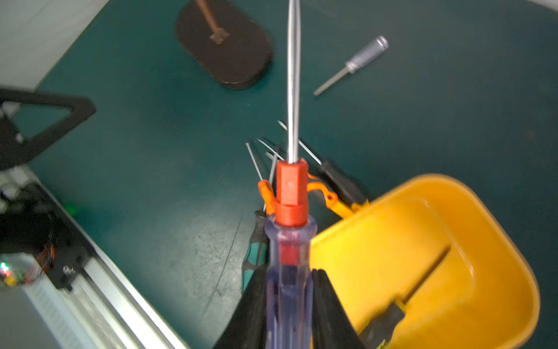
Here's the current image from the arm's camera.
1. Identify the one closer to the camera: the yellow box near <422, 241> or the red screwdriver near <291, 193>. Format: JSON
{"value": "red screwdriver"}
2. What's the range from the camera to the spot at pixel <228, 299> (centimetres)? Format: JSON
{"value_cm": 29}
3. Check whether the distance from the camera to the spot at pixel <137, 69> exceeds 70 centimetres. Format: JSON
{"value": false}
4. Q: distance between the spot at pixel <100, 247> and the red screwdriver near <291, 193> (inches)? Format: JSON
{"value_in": 17}
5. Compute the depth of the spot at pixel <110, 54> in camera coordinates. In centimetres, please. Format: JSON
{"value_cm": 44}
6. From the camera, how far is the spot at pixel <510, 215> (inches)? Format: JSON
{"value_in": 11}
